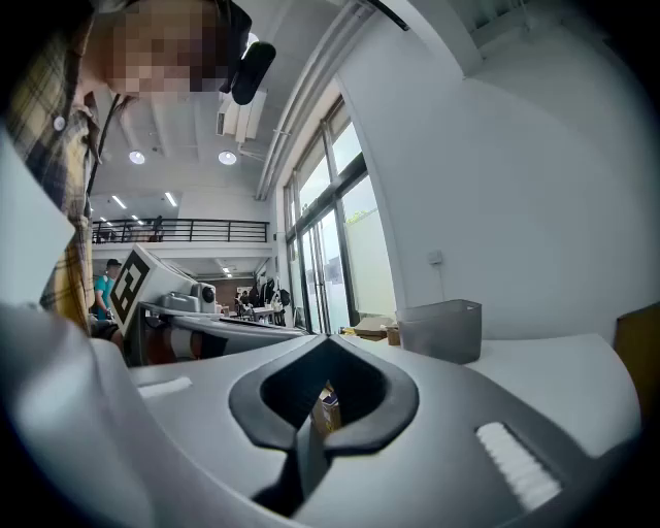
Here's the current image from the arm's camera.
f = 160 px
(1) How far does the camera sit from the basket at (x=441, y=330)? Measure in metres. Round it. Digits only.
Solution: 0.5
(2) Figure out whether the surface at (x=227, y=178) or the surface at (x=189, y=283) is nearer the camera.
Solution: surface at (x=189, y=283)
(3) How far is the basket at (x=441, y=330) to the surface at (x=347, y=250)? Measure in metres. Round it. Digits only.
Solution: 1.8
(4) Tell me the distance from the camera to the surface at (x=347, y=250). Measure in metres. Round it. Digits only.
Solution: 2.3
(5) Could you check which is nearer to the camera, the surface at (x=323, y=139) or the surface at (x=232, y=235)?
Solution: surface at (x=323, y=139)
